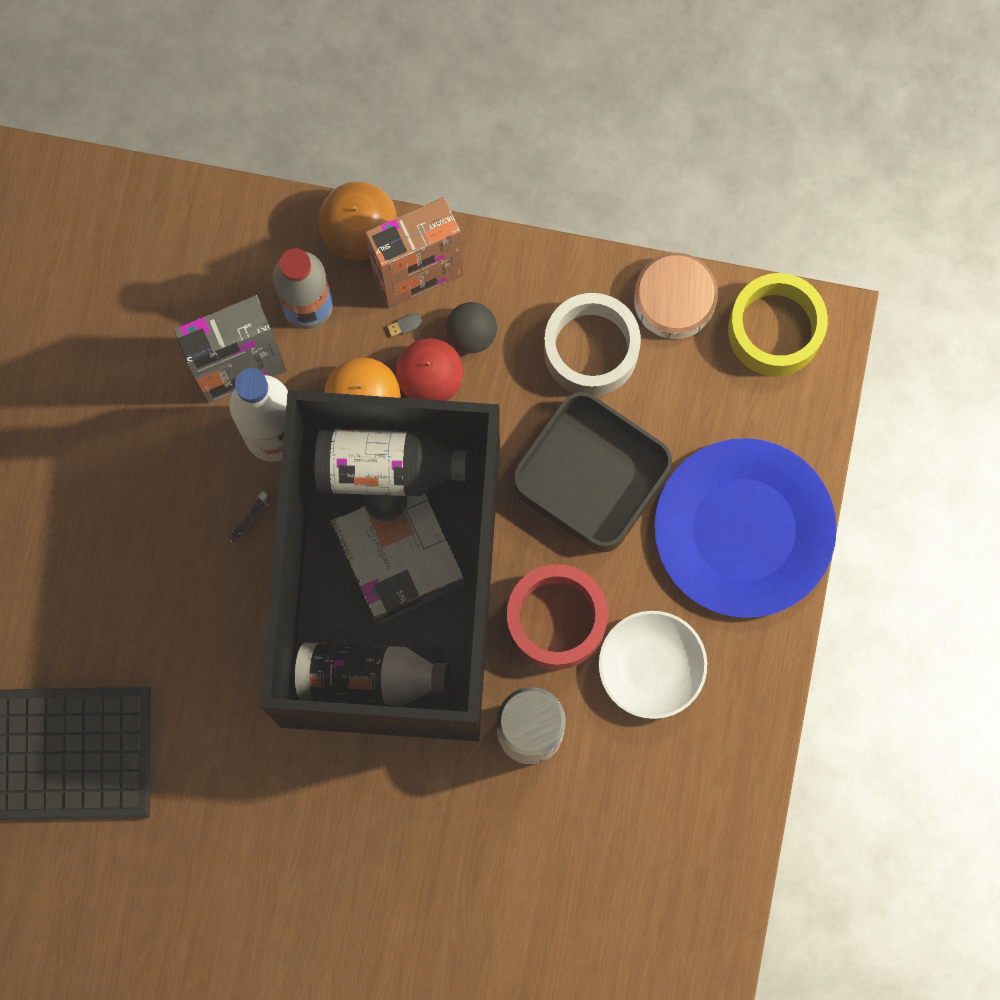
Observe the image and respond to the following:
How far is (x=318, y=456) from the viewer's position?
2.453 meters

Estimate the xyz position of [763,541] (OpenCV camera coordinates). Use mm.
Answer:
(268, 42, 2588)

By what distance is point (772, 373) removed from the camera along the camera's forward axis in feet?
8.563

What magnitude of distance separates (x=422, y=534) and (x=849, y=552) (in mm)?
950

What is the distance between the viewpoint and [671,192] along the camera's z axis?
11.166 ft

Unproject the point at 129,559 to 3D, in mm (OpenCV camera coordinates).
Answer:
(-378, 61, 2591)

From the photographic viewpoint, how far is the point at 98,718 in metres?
2.546

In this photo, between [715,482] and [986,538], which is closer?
[715,482]

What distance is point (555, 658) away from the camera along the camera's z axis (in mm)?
2523

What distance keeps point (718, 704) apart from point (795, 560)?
166 mm

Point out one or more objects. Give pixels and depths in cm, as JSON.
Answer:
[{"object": "box", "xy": [416, 252], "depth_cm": 248.2}, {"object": "tray", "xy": [592, 472], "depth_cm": 260.2}]

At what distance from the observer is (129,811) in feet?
8.308

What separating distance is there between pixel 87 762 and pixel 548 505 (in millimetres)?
531

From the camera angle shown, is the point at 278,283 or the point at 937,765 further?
the point at 937,765

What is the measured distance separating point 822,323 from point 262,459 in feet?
1.930

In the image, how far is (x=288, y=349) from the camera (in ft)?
8.624

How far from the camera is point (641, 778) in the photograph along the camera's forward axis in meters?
2.550

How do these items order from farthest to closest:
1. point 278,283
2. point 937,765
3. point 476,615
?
point 937,765
point 278,283
point 476,615
